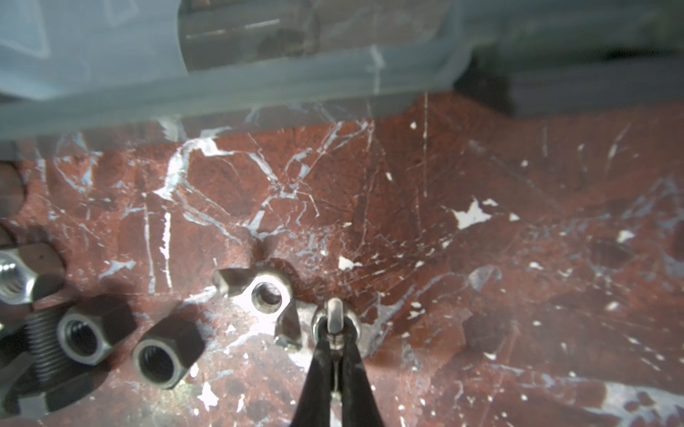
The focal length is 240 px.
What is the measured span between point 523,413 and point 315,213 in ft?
0.380

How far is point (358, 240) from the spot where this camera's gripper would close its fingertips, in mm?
42

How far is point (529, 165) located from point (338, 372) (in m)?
0.098

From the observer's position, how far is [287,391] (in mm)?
112

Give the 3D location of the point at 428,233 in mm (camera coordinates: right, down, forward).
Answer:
(37, 7, 93)

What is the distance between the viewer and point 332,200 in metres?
0.095

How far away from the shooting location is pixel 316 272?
100 millimetres

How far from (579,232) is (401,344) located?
3.00 inches

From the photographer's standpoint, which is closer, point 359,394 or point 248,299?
point 359,394

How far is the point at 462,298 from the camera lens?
9.5 centimetres

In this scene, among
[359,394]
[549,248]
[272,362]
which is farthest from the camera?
[272,362]

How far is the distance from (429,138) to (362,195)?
0.031m

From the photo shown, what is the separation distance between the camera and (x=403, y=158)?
89 mm

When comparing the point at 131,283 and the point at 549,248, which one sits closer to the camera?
the point at 549,248

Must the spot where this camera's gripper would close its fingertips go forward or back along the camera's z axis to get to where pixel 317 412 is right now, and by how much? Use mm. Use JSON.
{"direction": "back", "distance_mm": 33}

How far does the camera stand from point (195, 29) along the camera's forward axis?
8.8 centimetres

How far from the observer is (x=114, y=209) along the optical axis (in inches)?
4.23

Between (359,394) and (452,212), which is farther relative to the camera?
(452,212)

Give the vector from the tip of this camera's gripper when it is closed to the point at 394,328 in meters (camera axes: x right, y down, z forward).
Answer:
(0.027, -0.006, 0.006)

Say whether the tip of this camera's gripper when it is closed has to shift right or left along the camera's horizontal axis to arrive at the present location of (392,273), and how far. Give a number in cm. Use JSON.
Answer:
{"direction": "right", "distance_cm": 2.5}

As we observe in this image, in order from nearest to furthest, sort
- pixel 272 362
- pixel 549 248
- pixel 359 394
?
pixel 359 394
pixel 549 248
pixel 272 362

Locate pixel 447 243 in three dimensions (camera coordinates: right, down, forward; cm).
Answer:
(4.4, 1.0, 9.2)

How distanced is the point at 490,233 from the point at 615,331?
2.29 inches

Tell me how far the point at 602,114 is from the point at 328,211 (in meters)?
0.097

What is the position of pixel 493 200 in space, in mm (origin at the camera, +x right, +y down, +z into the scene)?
(59, -5, 88)

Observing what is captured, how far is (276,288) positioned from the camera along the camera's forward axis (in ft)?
0.340

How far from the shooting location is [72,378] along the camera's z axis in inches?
4.21
